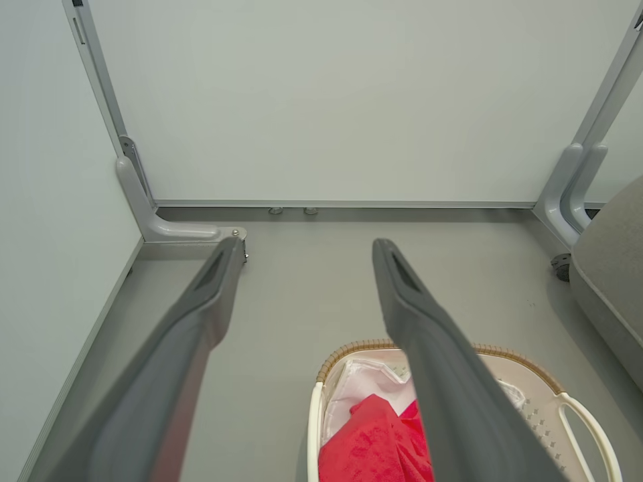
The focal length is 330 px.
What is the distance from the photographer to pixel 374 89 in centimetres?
61.5

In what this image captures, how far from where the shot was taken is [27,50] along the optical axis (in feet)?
1.075

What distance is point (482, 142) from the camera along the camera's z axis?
70.9 cm

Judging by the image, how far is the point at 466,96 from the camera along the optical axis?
640 millimetres

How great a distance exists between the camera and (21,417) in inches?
13.26

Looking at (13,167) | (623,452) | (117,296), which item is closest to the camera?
(13,167)

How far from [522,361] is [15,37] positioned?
69.8 cm

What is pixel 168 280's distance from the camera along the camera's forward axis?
0.662 metres

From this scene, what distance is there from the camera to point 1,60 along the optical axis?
0.295m

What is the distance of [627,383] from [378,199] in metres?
0.555

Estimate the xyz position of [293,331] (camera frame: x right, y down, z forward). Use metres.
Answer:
(-0.050, 0.164, 0.602)

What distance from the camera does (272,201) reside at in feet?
2.491

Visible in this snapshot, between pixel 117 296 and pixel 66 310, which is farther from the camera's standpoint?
pixel 117 296

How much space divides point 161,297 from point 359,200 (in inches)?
18.85

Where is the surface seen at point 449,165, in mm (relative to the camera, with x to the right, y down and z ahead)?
(281, -167, 739)

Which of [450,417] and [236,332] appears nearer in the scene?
[450,417]

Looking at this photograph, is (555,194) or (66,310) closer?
(66,310)

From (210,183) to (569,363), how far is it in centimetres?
76.9

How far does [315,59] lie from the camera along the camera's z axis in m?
0.570

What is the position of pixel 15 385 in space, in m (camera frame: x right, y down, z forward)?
(-0.336, 0.161, 0.328)

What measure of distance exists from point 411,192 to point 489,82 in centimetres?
26.4

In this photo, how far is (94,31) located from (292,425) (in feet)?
2.327

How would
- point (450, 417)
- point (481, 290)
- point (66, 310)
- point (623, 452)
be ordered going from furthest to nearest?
point (481, 290), point (623, 452), point (66, 310), point (450, 417)
